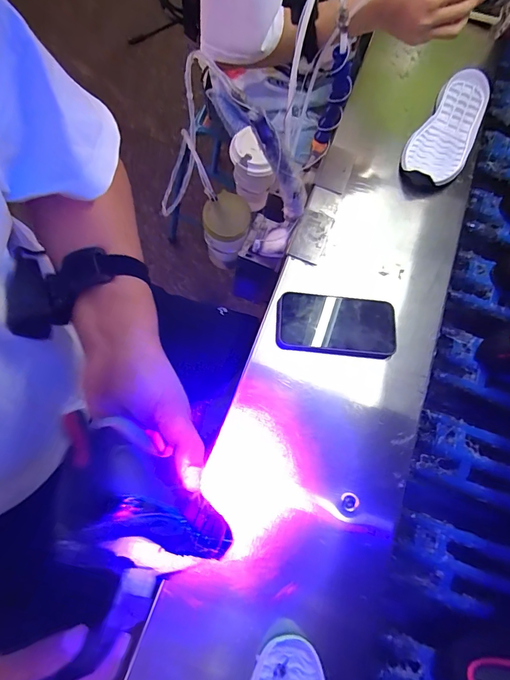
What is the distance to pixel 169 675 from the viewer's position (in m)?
0.760

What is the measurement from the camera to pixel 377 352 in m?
0.536

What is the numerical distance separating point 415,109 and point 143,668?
145.0 cm

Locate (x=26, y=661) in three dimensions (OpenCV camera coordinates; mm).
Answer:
(-151, 213, 260)

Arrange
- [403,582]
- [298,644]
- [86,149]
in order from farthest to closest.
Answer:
1. [403,582]
2. [298,644]
3. [86,149]

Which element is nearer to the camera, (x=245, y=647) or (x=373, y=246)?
(x=373, y=246)

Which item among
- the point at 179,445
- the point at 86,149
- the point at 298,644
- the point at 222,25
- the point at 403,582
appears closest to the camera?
the point at 179,445

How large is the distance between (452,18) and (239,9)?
0.281m

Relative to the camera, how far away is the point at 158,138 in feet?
5.166

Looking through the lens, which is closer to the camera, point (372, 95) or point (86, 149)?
point (86, 149)

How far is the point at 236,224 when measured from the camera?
64.8 cm

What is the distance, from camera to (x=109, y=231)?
1.188 feet

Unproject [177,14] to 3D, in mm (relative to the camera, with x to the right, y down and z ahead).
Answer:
(-149, -627, 757)

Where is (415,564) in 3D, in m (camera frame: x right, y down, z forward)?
(0.208, 0.291, 0.510)

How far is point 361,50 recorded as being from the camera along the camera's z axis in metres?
0.850

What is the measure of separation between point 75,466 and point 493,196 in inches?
31.63

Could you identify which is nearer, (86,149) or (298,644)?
(86,149)

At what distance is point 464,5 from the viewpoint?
0.505 m

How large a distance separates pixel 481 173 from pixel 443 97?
15.3cm

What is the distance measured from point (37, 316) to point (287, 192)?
0.377m

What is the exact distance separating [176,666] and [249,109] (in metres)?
0.980

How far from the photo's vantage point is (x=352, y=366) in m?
0.771

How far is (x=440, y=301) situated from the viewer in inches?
23.09
